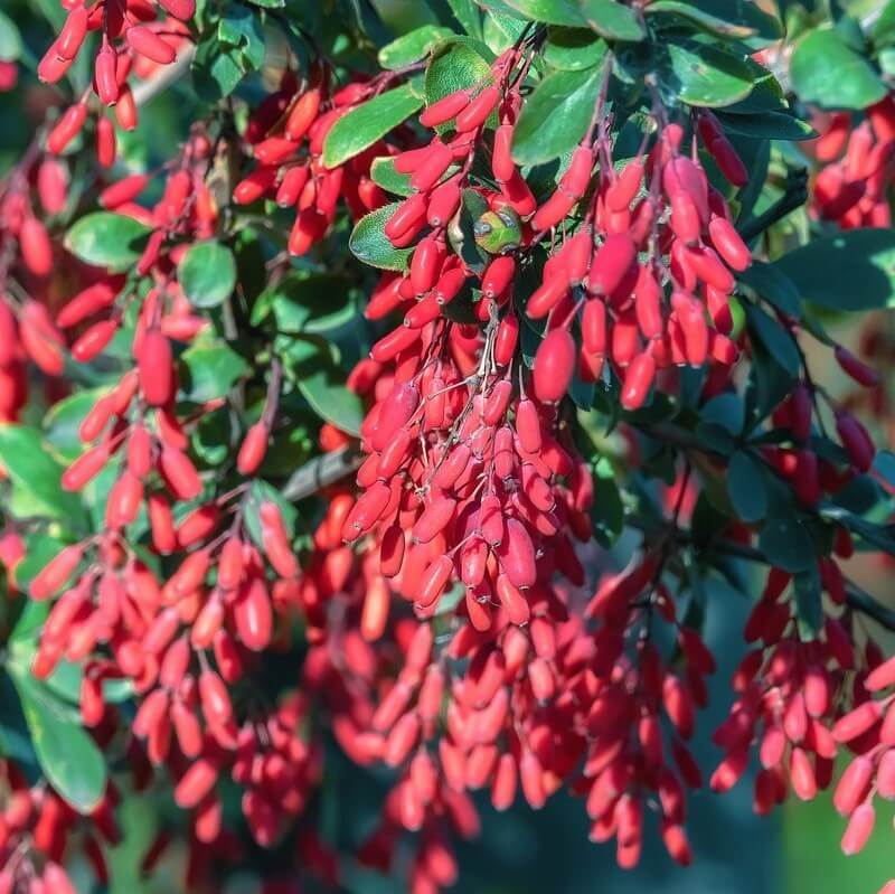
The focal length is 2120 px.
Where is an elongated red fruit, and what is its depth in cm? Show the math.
Position in the image: (156, 368)
Edge pixels: (153, 329), (158, 405)
Span in pixels = √((158 − 153)² + (405 − 329)²) = 76 px
Physical span ≈ 1.1 cm
Distance from the camera = focal length × physical span ÷ span in pixels = 2120 × 1.1 ÷ 76 = 30.7 cm
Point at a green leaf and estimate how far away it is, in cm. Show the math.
Position in the image: (60, 744)
Edge pixels: (13, 662), (95, 808)
Span in pixels = √((95 − 13)² + (808 − 662)²) = 167 px
Physical span ≈ 2.7 cm
Distance from the camera = focal length × physical span ÷ span in pixels = 2120 × 2.7 ÷ 167 = 34.3 cm
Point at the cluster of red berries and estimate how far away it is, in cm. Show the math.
Position in the image: (302, 154)
Edge pixels: (304, 253), (318, 65)
Span in pixels = √((318 − 304)² + (253 − 65)²) = 189 px
Physical span ≈ 2.5 cm
Distance from the camera = focal length × physical span ÷ span in pixels = 2120 × 2.5 ÷ 189 = 28.0 cm
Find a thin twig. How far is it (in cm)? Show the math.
Position in the image: (322, 472)
Edge pixels: (283, 495), (360, 452)
Span in pixels = √((360 − 283)² + (495 − 452)²) = 88 px
Physical span ≈ 1.4 cm
Distance from the camera = focal length × physical span ÷ span in pixels = 2120 × 1.4 ÷ 88 = 33.7 cm
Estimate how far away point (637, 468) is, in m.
0.355
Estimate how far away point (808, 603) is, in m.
0.302
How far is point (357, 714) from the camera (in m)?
0.408
